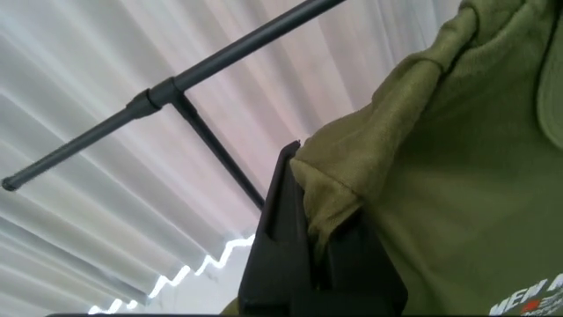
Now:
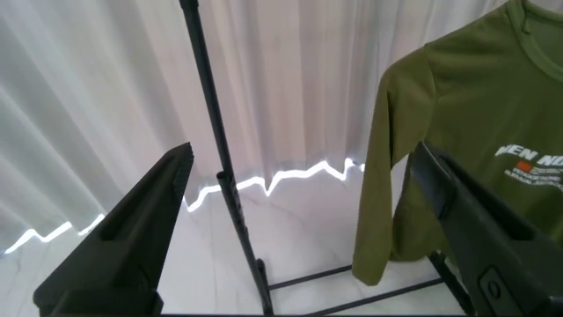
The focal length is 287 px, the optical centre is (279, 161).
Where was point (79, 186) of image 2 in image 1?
[185, 236]
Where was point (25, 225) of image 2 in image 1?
[157, 274]
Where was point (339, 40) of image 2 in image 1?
[374, 42]
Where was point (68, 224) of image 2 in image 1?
[186, 267]
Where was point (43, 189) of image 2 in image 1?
[161, 244]
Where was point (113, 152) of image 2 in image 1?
[203, 203]
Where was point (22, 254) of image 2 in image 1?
[162, 297]
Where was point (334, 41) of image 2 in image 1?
[370, 45]
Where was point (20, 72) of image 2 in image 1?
[122, 162]
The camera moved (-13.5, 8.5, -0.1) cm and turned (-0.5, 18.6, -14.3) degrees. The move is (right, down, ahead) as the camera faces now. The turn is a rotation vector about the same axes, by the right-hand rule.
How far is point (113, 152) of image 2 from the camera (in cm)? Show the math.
Match in image 1: (203, 203)
Lens distortion: small
Corrected for the turn = (203, 203) rotated by (0.5, -18.6, 14.3) degrees = (81, 171)
Parallax in x = 81 - 113 = -32 px
Pixels from centre = 81 - 279 = -198 px
Depth = (focal length * move right - pixels from centre * move ahead) / parallax = (287 * (-13.5) - (-198) * (-0.1)) / (-32) = (-3874.5 - 19.8) / (-32) = -3894.3 / (-32) = 121.7 cm
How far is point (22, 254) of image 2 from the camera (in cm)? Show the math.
Match in image 1: (162, 297)
Lens distortion: small
Corrected for the turn = (162, 297) rotated by (0.5, -18.6, 14.3) degrees = (-8, 273)
Parallax in x = -8 - 22 = -30 px
Pixels from centre = -8 - 279 = -287 px
Depth = (focal length * move right - pixels from centre * move ahead) / parallax = (287 * (-13.5) - (-287) * (-0.1)) / (-30) = (-3874.5 - 28.7) / (-30) = -3903.2 / (-30) = 130.1 cm
